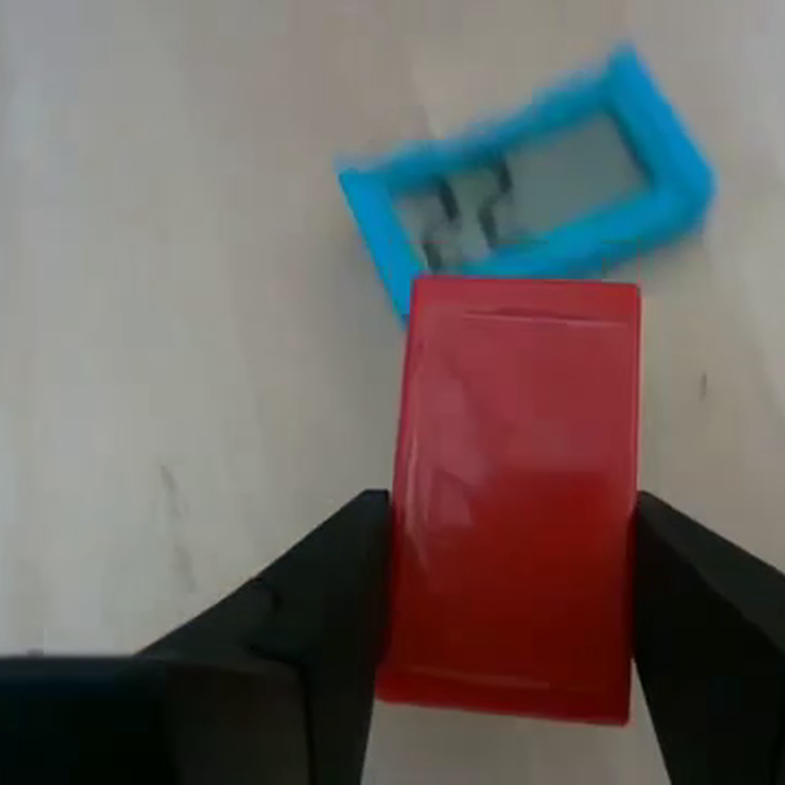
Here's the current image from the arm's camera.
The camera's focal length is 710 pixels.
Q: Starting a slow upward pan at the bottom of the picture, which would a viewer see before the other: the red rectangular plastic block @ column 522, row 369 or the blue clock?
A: the red rectangular plastic block
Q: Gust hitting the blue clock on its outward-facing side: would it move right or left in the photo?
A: left
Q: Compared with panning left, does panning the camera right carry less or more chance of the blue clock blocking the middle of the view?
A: more
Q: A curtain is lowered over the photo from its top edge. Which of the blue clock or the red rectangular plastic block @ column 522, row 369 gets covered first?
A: the blue clock
